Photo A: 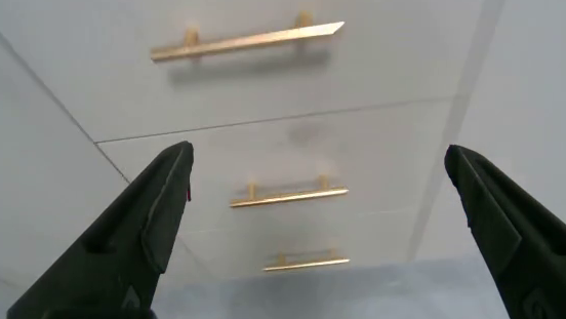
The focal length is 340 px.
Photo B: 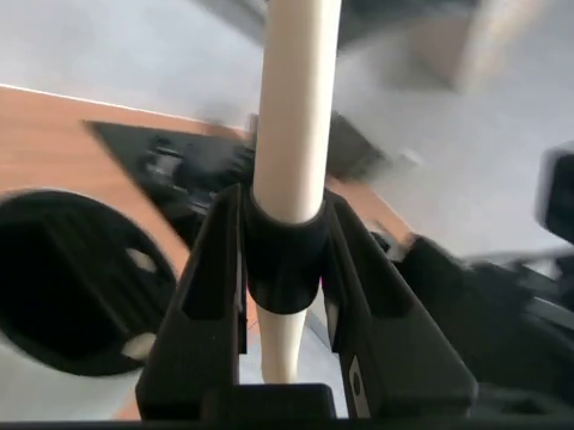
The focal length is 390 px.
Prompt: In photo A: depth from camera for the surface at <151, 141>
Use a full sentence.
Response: The z-distance from the camera to the surface at <151, 141> is 14.3 in.

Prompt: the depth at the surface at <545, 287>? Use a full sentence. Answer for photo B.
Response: The surface at <545, 287> is at a depth of 7.3 in.

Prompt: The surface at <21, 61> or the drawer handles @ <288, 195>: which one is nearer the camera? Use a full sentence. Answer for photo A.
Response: Between the surface at <21, 61> and the drawer handles @ <288, 195>, the one that comes first in depth is the surface at <21, 61>.

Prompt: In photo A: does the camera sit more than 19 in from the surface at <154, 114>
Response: No.

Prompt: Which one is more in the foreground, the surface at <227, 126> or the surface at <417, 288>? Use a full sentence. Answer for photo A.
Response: Looking at the surface at <227, 126> and the surface at <417, 288>, the camera sits closer to the surface at <227, 126>.

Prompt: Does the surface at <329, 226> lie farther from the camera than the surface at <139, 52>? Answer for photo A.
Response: Yes.

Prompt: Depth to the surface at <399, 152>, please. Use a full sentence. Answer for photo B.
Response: Looking through the camera, the surface at <399, 152> is about 53.8 in away.

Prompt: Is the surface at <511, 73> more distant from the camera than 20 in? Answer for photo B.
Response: Yes.

